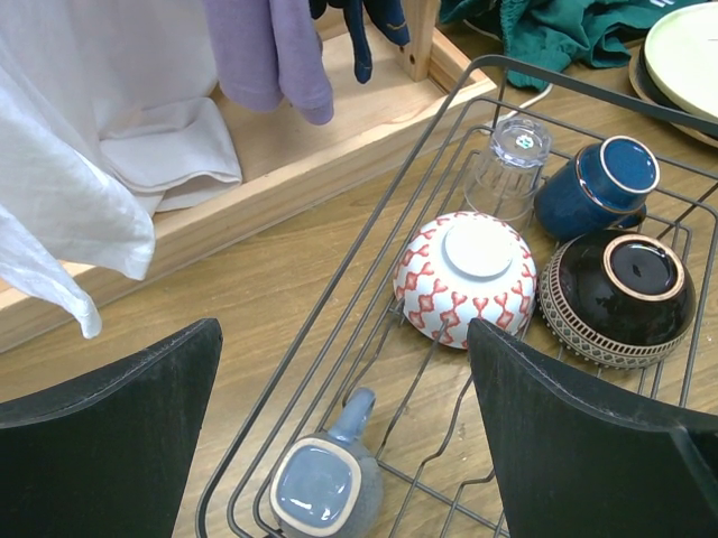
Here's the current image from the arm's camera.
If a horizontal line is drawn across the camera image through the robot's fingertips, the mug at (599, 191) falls above it.
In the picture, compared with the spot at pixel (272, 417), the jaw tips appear higher.
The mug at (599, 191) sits 26.6 cm from the gripper's fingertips.
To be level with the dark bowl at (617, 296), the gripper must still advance 9.8 cm.
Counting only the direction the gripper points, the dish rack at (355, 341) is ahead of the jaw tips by 11.3 cm.
